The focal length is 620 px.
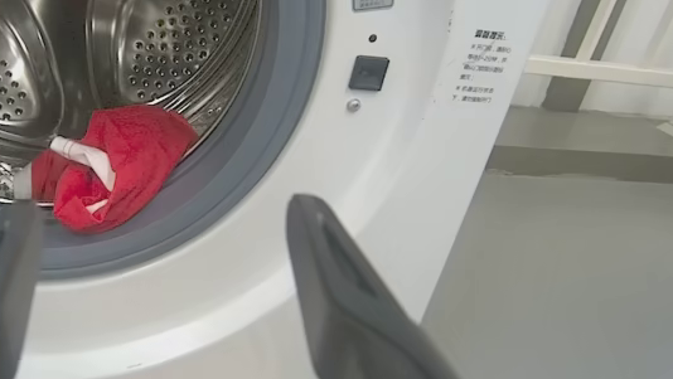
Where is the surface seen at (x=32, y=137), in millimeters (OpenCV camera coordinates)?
(-382, -64, 717)

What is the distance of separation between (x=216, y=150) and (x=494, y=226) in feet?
3.388

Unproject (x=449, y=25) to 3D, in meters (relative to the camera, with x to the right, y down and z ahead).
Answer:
(0.066, -0.099, 0.397)

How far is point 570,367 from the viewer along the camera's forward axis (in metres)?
1.027

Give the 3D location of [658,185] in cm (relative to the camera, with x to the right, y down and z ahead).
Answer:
(79.2, -1.2, 180.1)

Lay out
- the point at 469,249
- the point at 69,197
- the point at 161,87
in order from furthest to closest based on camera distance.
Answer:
the point at 469,249 → the point at 161,87 → the point at 69,197

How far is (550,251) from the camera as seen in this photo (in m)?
1.332

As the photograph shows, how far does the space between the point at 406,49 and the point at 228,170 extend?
13.8 centimetres

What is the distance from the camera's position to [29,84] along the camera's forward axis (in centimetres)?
68.9

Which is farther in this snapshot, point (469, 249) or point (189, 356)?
point (469, 249)

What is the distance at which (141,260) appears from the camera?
16.59 inches

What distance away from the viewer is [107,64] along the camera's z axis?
27.99 inches

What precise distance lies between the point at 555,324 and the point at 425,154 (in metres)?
0.773

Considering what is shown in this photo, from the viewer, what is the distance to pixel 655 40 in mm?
1829

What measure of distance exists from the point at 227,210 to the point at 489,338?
71.0cm

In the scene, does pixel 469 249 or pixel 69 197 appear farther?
pixel 469 249

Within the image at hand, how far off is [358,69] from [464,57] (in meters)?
0.064

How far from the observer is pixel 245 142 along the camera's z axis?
406 mm

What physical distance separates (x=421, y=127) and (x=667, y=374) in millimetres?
841

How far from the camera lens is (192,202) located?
1.359 ft

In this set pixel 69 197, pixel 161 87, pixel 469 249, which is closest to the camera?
pixel 69 197

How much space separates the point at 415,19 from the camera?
0.404 meters
